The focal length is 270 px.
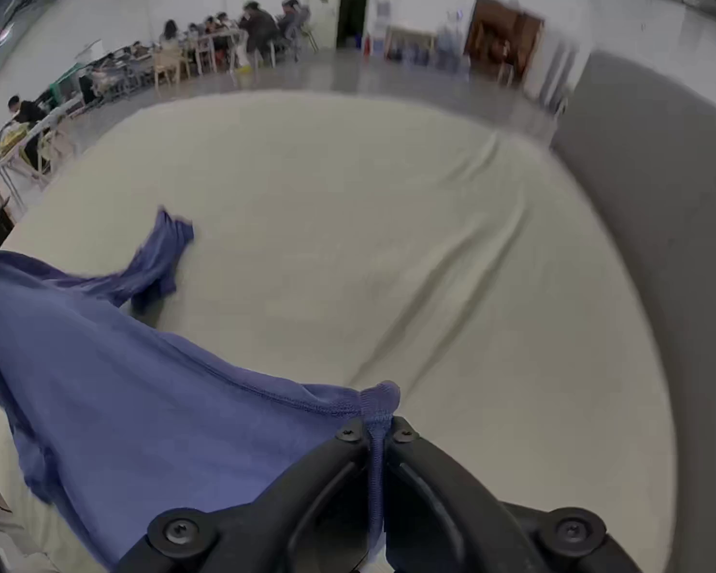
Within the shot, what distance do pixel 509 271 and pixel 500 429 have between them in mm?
255

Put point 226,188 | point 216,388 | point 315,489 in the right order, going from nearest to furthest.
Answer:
point 315,489
point 216,388
point 226,188

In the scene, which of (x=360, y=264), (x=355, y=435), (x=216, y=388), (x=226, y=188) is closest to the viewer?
(x=355, y=435)

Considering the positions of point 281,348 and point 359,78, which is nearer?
point 281,348

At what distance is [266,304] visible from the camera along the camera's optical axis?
0.338 m

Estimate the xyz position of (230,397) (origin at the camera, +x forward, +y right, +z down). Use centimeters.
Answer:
(22.7, -12.1, 10.2)

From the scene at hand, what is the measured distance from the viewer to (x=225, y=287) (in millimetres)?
348

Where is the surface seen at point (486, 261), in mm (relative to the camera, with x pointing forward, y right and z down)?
(414, 209, -43)

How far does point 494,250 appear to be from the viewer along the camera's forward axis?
43.0 cm

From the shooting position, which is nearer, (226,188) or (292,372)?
(292,372)

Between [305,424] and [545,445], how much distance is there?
28.9 cm

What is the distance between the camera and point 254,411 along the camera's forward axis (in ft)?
0.733

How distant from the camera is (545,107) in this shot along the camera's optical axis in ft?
13.197

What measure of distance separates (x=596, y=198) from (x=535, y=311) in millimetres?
593

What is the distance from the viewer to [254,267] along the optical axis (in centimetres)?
37.1

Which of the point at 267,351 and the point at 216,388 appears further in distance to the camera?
the point at 267,351

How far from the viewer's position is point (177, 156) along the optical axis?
0.567 m

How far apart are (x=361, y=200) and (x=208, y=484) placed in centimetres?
46.2

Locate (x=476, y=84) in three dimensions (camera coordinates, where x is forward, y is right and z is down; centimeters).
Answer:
(410.5, 222.8, -398.3)

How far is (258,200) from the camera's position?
1.504ft

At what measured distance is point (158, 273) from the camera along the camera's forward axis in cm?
33.1

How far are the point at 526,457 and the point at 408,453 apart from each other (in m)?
0.290

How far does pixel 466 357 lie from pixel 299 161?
0.496 metres
